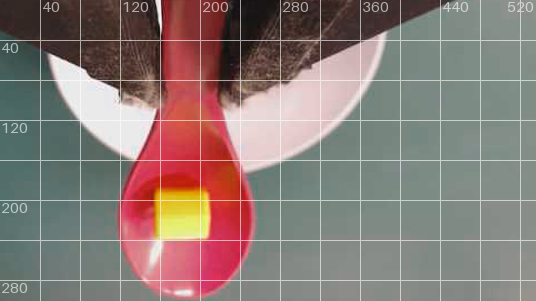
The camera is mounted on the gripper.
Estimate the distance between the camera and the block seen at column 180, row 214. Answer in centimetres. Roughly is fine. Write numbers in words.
Eighteen centimetres
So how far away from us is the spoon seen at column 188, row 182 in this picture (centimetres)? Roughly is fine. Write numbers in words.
Eighteen centimetres
